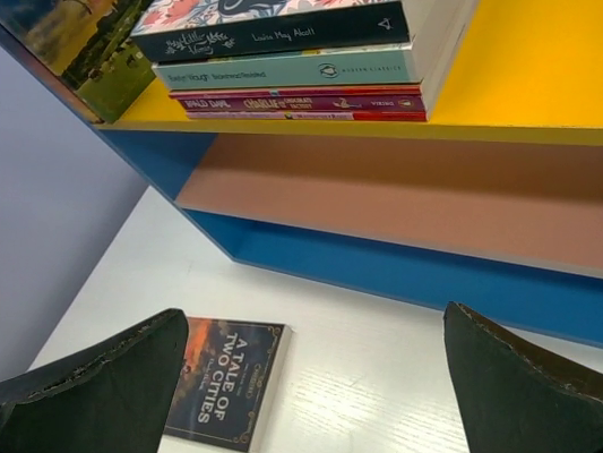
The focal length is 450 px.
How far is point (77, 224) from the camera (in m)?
0.753
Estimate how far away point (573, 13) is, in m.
0.246
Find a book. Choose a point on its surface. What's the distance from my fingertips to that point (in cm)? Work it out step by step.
Where the fingertips would meet: at (313, 317), depth ≈ 14.9 cm
Book: at (225, 392), depth ≈ 50.4 cm
Forward = object depth - fingertip depth = 50.4 - 14.9 = 35.5 cm
Right of the fingertips ≈ -11.2 cm
Down from the fingertips ≈ 13.1 cm
Total distance = √(forward² + right² + down²) = √(35.5² + (-11.2)² + 13.1²) = 39.5 cm
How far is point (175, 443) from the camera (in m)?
0.517
